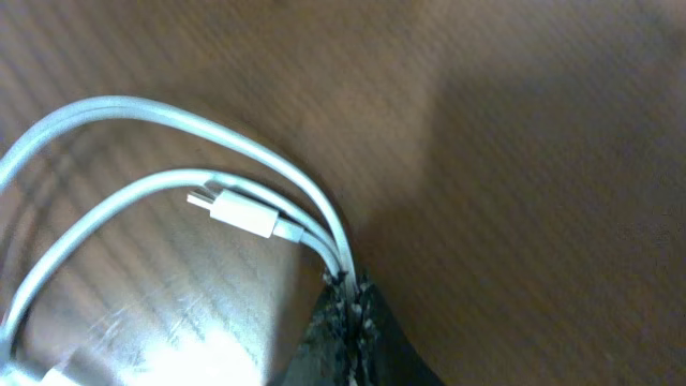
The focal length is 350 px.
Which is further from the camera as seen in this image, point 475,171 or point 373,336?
point 475,171

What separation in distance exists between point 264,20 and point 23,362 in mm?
117

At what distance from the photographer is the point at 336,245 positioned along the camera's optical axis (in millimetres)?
98

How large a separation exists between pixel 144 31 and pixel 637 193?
15.5 centimetres

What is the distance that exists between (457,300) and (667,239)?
0.217ft

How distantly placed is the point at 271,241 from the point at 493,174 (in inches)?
2.66

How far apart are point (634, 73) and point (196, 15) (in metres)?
0.135

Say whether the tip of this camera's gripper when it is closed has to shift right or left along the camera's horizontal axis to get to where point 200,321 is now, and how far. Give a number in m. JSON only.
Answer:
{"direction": "left", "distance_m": 0.039}

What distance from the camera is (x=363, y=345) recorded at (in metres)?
0.070

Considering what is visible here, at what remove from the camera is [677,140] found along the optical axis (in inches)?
4.13

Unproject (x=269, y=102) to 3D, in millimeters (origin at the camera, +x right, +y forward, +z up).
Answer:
(-21, 102, 26)

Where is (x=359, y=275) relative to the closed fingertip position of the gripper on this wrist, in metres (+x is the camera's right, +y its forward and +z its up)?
(0.006, 0.004, 0.011)

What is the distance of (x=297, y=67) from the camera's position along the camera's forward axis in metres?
0.103

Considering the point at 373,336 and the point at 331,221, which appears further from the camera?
the point at 331,221

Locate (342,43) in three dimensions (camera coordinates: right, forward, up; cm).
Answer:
(0.1, 10.4, 4.4)

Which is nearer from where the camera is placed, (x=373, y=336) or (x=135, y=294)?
(x=373, y=336)

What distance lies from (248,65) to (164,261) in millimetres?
61

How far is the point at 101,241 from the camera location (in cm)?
9.8

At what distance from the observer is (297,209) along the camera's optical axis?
99mm

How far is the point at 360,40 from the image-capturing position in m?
0.104

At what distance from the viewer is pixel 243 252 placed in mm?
99

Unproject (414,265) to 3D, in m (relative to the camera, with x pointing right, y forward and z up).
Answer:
(0.021, 0.100, -0.021)

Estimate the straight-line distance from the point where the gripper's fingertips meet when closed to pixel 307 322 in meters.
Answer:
0.010

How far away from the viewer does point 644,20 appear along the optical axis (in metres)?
0.107
